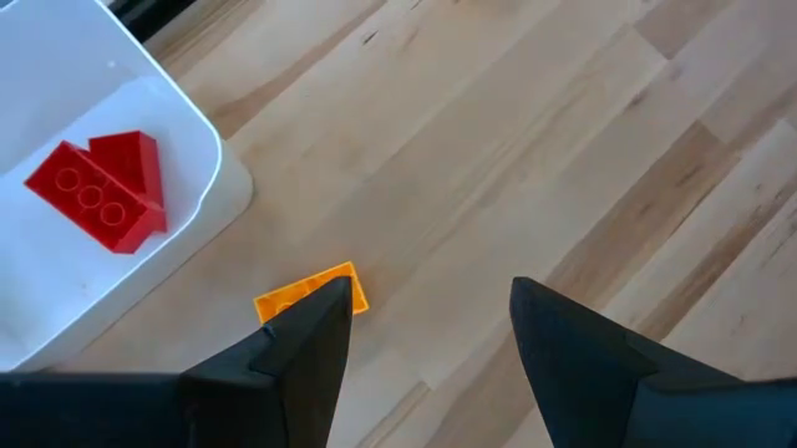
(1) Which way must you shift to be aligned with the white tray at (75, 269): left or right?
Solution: That's left.
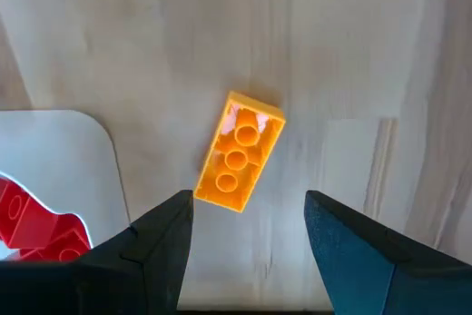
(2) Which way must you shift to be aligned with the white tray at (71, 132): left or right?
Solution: That's left.
